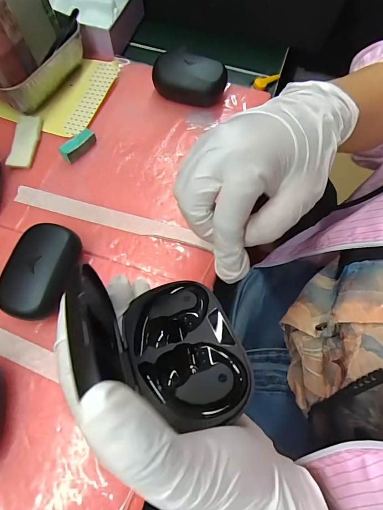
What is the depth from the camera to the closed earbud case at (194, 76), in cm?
36.5
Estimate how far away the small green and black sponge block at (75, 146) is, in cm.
34.0
